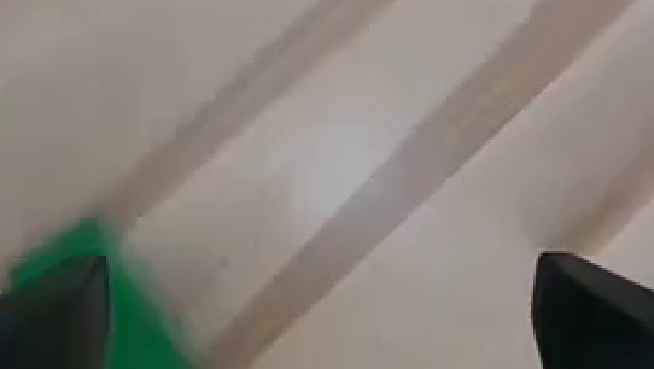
**Question:** Is it the point at column 479, row 75 or the point at column 1, row 268 that's farther from the camera?
**Answer:** the point at column 479, row 75

**Question:** In this picture, how far from the camera is the point at column 285, row 256?
**Answer:** 183mm

**Question:** If I'm looking through this camera, how far away is the point at column 327, row 227?
**Answer:** 187mm

**Question:** How far does the point at column 1, row 268 sit from the point at column 541, row 177?
**Answer:** 133mm

**Question:** From the camera, how far is the point at column 257, row 155?
**Answer:** 182mm

**Question:** depth from camera for the point at column 290, row 261
**Answer:** 184mm

